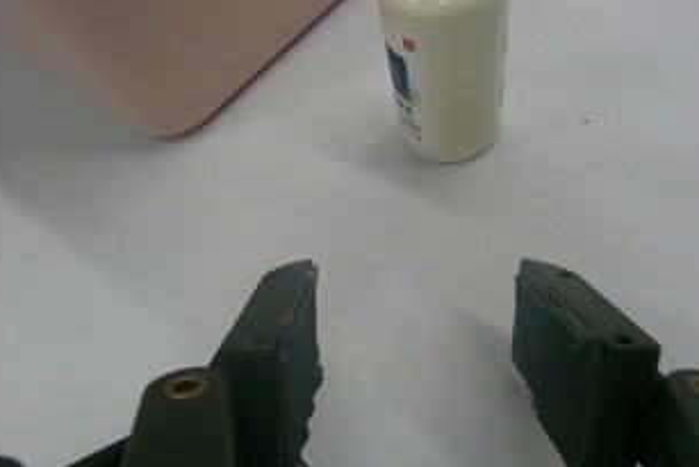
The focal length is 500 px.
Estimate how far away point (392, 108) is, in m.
0.166
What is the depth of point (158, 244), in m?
0.158
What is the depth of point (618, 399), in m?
0.069
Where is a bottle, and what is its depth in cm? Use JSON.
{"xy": [445, 71], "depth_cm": 12.1}
